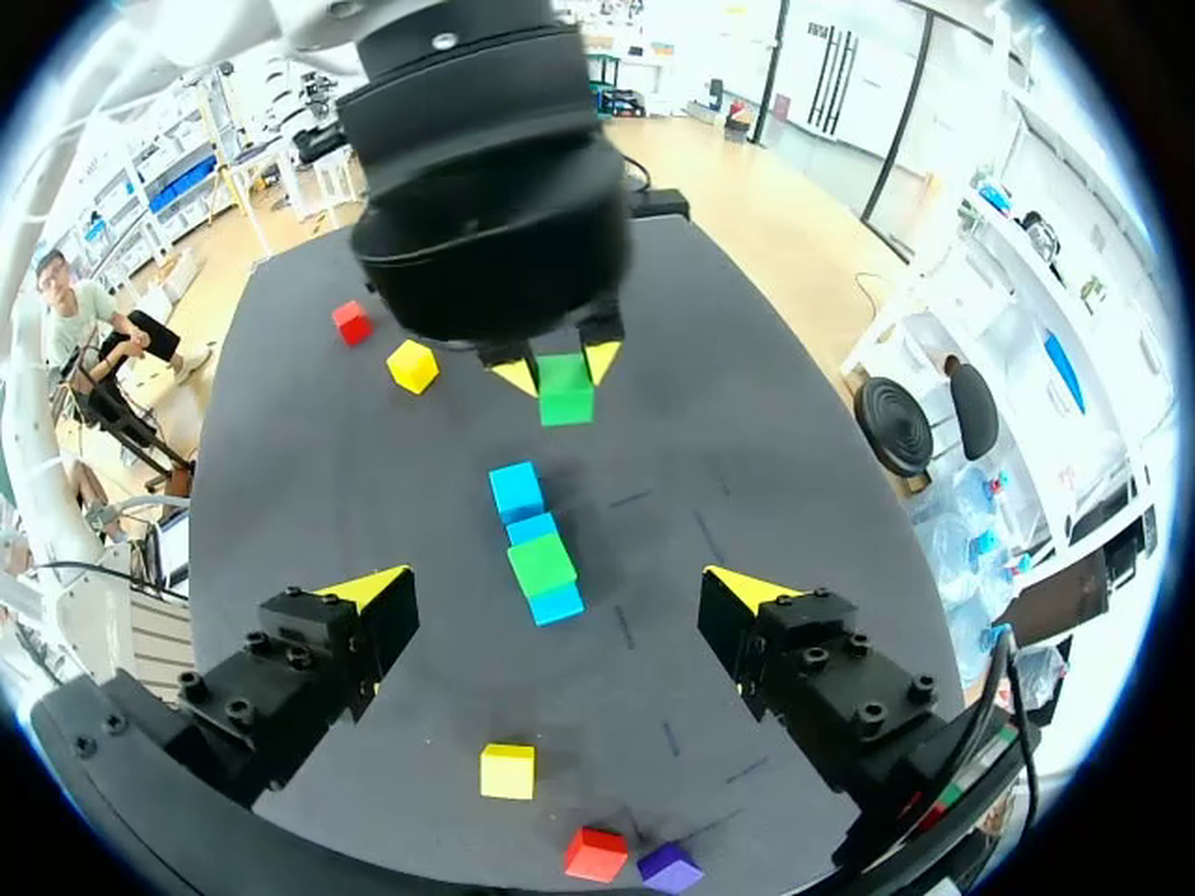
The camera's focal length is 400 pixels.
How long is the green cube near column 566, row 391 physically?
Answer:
~4.1 cm.
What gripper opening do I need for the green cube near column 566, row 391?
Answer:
~2.9 cm.
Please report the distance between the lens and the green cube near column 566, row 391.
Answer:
~21.8 cm.
